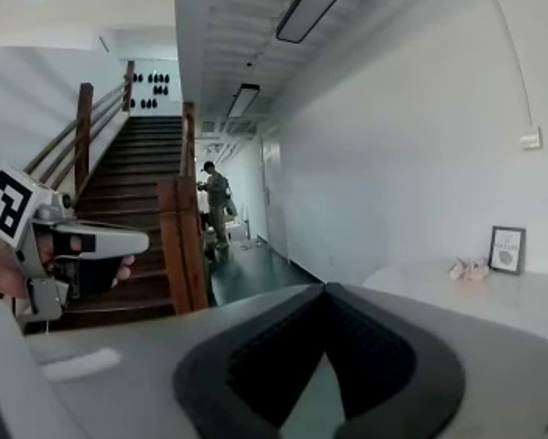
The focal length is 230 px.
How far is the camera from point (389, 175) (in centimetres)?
141.7

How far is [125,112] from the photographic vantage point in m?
4.358

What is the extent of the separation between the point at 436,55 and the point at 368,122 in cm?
70.3

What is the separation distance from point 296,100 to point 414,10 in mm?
1870

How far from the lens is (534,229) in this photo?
617 millimetres

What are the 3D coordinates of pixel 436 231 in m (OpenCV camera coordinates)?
(0.898, 0.102, 1.131)

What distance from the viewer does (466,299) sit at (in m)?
0.671

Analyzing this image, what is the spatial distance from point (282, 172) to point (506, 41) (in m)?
3.041

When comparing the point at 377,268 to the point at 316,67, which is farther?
the point at 316,67

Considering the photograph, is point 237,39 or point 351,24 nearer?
point 351,24

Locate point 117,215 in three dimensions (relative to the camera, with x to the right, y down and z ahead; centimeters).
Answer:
(-176.1, 1.7, 254.5)

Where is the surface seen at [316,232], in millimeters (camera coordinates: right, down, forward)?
(468, 155, 2604)

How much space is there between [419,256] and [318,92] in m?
1.835

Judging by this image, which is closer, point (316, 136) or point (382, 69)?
point (382, 69)

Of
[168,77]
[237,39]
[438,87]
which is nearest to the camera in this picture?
[438,87]

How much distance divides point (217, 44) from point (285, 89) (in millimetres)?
1275

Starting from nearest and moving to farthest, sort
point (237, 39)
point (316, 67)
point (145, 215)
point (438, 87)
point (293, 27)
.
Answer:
1. point (438, 87)
2. point (293, 27)
3. point (237, 39)
4. point (316, 67)
5. point (145, 215)

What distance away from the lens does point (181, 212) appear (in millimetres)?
1104

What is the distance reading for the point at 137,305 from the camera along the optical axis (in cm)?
169.9

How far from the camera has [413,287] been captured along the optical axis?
0.885 metres

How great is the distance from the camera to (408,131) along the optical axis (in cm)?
118.6

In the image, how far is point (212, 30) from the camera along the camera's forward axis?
1686 mm

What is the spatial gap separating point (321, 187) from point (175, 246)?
163.5 centimetres
